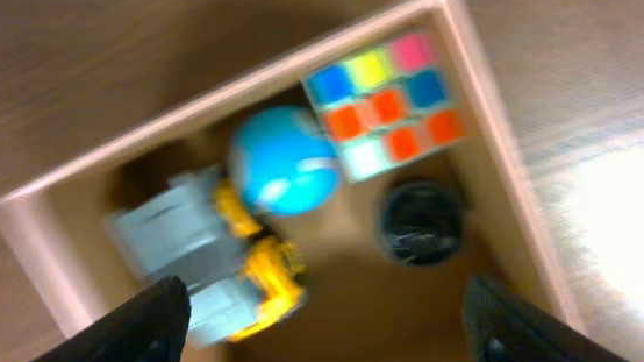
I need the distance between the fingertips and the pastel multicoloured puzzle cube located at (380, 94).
That's about 10.8 cm.
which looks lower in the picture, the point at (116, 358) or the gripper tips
In the picture, the point at (116, 358) appears lower than the gripper tips.
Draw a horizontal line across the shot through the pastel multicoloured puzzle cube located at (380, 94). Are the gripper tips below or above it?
The gripper tips appear below the pastel multicoloured puzzle cube located at (380, 94) in the shot.
